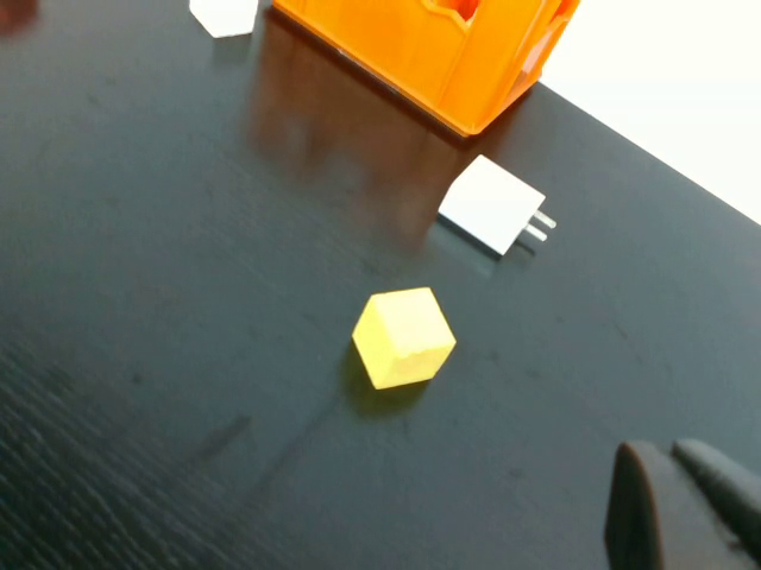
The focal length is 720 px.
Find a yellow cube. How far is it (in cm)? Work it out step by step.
Location: (403, 339)
Endpoints: (359, 356), (444, 318)
Apparent span = √((444 - 359)² + (356 - 318)²) = 93 px
Real span ≈ 4.9 cm
Depth = focal length × real span / apparent span = 720 × 4.9 / 93 = 37.9 cm
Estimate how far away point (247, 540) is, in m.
0.31
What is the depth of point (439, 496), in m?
0.35
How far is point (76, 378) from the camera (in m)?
0.33
